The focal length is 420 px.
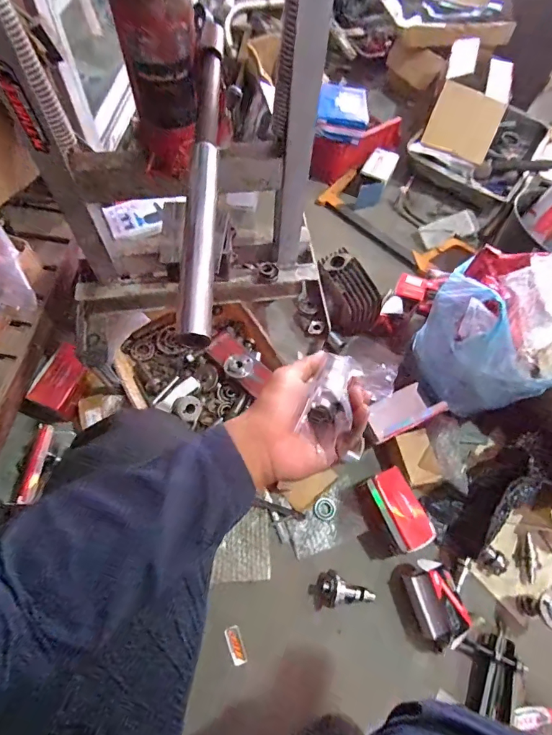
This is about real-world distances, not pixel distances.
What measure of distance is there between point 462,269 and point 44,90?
0.618 meters

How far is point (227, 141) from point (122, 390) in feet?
1.585

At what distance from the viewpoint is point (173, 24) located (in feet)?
1.257

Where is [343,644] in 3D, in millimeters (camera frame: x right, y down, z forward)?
(109, 447, 670)

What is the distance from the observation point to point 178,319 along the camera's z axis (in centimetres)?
88.0

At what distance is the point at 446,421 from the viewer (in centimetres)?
75.4

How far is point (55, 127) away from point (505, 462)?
0.813 meters

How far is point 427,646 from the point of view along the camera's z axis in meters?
0.660

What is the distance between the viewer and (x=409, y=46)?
3.954ft

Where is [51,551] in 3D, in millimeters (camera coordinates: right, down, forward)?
(-170, 140, 315)

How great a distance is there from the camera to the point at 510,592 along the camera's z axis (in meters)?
0.722

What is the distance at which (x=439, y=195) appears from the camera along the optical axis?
3.476 feet

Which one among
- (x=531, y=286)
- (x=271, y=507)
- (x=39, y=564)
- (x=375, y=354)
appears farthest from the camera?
(x=375, y=354)

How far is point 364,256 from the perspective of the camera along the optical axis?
999 mm

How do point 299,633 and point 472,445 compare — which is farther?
point 472,445

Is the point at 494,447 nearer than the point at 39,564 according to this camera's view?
No

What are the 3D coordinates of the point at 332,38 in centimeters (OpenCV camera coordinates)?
(18.1, -105.4, 132.7)

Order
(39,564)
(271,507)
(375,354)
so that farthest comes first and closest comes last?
(375,354) > (271,507) > (39,564)

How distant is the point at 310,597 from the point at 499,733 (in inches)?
15.83

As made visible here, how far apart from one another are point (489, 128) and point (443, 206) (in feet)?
0.642

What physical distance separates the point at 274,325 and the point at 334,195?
1.350ft

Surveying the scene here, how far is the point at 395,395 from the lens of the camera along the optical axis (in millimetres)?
762
